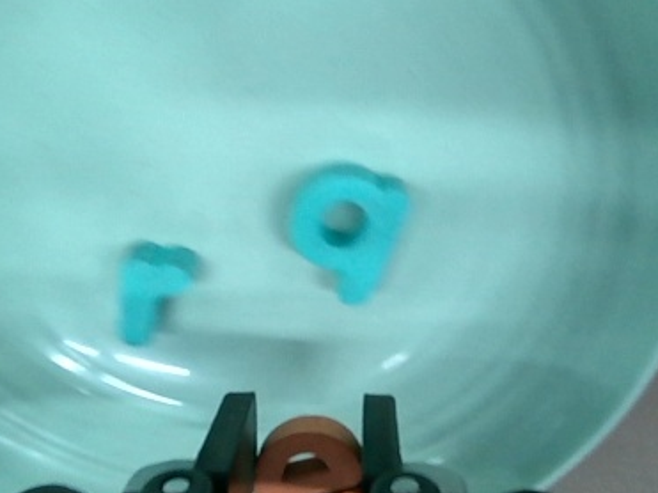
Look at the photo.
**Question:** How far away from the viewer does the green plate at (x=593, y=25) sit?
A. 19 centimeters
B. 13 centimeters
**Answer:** B. 13 centimeters

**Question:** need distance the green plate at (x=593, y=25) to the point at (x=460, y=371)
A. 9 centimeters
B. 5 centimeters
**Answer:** A. 9 centimeters

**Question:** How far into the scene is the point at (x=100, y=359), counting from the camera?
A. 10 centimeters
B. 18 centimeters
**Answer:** B. 18 centimeters

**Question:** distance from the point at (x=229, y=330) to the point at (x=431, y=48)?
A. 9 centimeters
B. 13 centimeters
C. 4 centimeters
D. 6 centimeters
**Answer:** A. 9 centimeters

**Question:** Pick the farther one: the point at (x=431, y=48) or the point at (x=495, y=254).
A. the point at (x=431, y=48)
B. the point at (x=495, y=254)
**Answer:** B. the point at (x=495, y=254)

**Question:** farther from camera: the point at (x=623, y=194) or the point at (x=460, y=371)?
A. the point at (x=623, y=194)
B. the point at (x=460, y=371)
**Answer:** B. the point at (x=460, y=371)

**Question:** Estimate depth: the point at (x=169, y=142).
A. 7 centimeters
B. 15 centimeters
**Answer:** B. 15 centimeters

